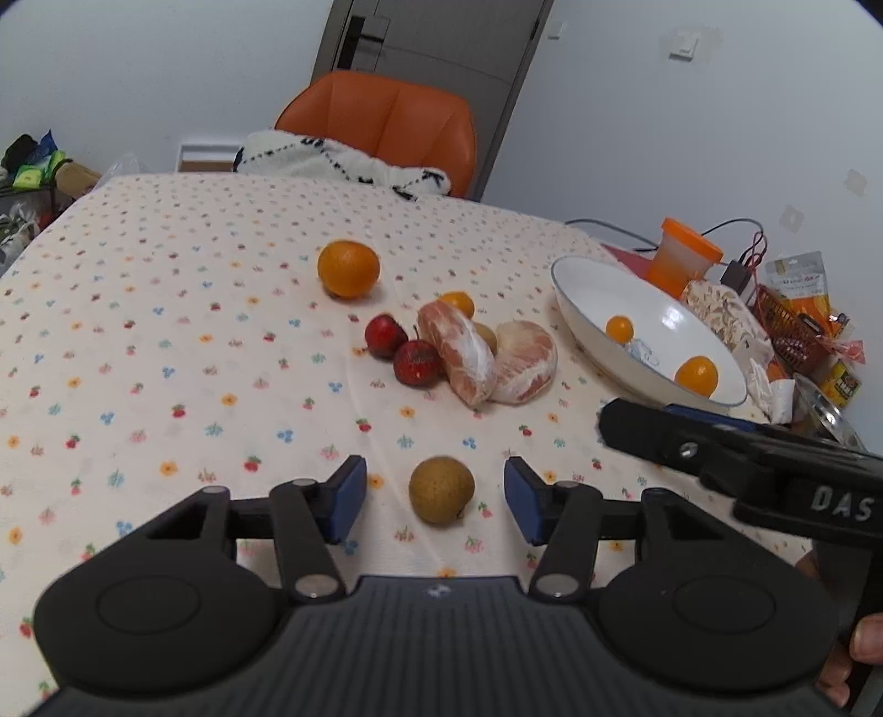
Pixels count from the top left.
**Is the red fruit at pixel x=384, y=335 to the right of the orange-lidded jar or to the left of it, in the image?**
left

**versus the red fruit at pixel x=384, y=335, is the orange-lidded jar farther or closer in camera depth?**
farther

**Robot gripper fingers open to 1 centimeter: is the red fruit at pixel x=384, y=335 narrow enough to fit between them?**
no

